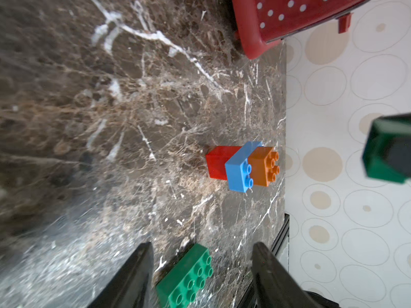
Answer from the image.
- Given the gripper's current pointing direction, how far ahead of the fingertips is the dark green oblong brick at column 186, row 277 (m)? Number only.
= 0.043
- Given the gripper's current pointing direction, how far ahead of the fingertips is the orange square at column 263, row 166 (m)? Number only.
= 0.093
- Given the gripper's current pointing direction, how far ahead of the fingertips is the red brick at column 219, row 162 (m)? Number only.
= 0.124
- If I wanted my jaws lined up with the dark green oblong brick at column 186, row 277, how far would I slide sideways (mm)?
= left 15
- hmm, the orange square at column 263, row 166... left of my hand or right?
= right
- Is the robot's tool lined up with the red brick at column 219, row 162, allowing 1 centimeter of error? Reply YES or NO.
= NO.
